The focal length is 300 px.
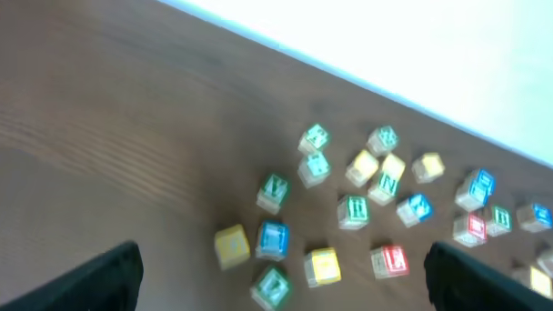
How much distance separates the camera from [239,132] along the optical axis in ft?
1.412

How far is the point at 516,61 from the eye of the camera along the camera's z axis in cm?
43.8

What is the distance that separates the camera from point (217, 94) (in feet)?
1.497

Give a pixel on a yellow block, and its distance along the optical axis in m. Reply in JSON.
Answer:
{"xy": [231, 245], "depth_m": 0.318}

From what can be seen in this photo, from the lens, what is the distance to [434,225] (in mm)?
430

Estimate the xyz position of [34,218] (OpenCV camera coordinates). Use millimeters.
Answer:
(-255, 66, 311)

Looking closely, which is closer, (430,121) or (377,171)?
(377,171)

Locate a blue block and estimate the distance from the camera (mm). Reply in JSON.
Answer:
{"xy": [273, 238], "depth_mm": 331}

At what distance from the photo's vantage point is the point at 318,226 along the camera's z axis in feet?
1.263

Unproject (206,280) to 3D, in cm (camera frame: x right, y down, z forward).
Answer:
(-7.6, 13.6, 32.2)

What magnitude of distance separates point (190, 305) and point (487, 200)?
440 mm

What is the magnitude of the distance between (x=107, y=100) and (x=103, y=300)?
0.389 m

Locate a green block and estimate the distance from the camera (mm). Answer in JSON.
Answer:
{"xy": [272, 284], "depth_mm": 308}

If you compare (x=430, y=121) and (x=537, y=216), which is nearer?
(x=537, y=216)

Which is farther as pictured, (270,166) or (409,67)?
(409,67)

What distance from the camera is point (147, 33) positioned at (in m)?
0.487

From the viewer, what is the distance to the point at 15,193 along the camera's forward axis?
1.048 feet

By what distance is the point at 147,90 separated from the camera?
42.9 cm

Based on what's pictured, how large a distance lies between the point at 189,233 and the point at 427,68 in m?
0.452

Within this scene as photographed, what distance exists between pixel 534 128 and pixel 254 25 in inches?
21.07
